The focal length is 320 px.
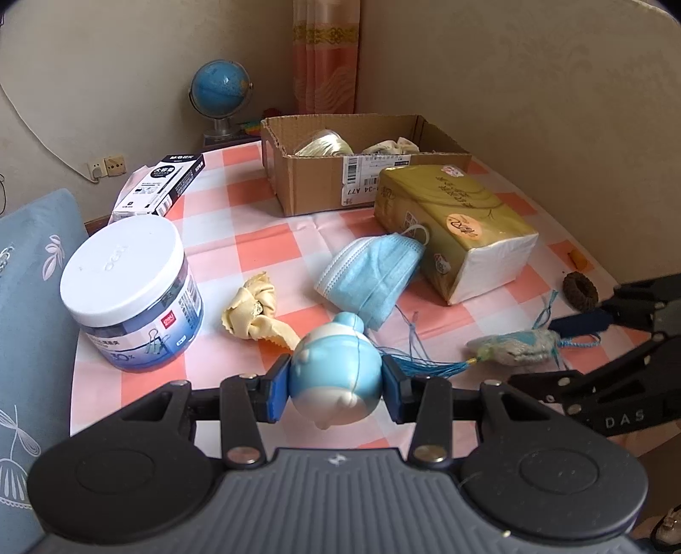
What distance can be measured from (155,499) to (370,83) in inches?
36.43

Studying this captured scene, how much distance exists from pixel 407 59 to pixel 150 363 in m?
0.74

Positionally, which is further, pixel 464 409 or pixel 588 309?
pixel 588 309

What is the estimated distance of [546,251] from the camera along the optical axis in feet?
1.02

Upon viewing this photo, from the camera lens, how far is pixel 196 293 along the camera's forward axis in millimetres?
217

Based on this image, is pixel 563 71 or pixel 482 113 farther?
pixel 482 113

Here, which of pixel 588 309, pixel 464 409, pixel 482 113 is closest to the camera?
pixel 464 409

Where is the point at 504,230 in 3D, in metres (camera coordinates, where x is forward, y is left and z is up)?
(0.227, -0.134, 0.045)

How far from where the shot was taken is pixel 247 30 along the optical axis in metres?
0.85

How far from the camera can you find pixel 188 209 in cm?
33.6

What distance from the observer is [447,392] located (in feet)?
0.29

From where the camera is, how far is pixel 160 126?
0.98m

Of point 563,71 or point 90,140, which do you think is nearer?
point 563,71

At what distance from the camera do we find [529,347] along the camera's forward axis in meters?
0.18

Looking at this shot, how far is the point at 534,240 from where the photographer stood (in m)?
0.24

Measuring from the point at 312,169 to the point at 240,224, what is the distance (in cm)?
9.4

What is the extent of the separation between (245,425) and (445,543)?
54mm

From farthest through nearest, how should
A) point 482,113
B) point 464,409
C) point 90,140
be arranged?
point 90,140, point 482,113, point 464,409

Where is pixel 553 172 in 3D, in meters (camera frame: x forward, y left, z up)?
(0.353, -0.307, 0.161)

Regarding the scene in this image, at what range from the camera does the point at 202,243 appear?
292 millimetres

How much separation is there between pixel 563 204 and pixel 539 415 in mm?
414

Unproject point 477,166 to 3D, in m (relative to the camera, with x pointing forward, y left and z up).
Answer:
(0.455, -0.228, 0.195)

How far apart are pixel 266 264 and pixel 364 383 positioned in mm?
178
